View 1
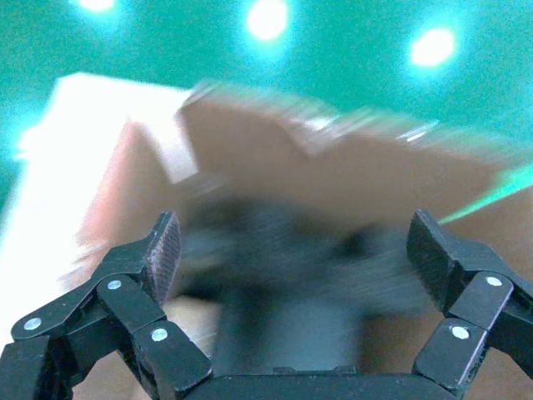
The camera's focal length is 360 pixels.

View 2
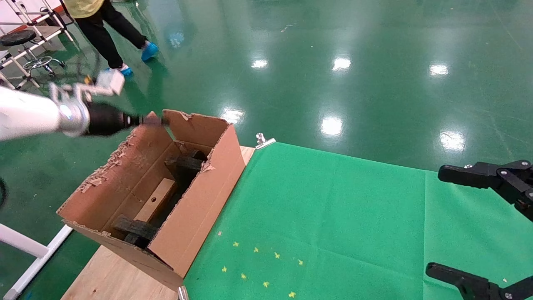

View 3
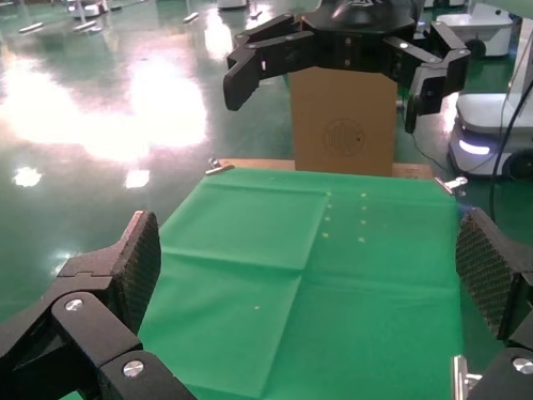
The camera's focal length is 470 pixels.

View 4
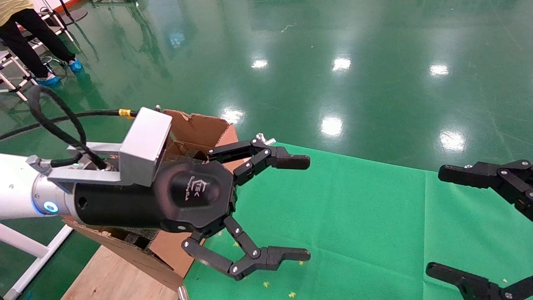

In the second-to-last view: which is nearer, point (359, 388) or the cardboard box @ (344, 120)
Point (359, 388)

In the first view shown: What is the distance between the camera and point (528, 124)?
465 millimetres

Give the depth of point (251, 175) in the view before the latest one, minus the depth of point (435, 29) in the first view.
661 millimetres

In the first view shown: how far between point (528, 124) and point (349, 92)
237 millimetres

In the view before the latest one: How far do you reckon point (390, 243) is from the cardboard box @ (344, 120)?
1066 millimetres

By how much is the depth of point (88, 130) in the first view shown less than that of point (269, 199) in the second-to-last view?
630 millimetres

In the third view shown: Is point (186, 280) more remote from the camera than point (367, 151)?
No

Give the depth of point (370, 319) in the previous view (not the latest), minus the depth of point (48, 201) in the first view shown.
339 millimetres

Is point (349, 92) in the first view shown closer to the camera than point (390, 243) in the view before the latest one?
Yes

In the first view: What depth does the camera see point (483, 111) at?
465 millimetres

